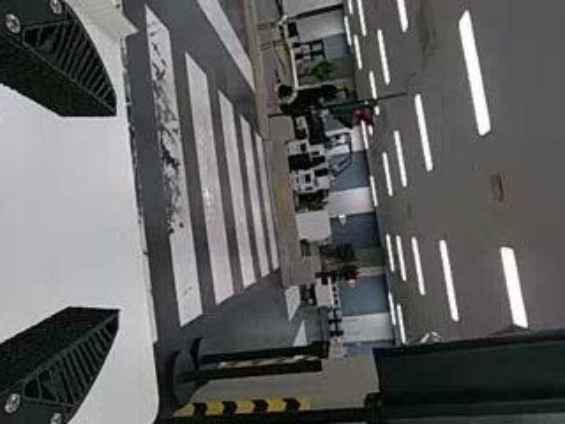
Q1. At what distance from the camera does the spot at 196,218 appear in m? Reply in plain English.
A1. Roughly 3.09 metres from the viewpoint.

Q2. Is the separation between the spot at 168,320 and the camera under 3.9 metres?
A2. yes

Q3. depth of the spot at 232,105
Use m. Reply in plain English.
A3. 4.83 metres from the camera.

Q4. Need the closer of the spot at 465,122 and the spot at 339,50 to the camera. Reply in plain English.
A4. It's the spot at 465,122.

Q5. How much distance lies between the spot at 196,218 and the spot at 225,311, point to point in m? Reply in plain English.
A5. Just about 0.93 metres.

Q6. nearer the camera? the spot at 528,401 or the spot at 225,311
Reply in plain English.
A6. Should be the spot at 528,401.

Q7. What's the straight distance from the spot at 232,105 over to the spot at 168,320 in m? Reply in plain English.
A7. Estimated: 3.21 metres.

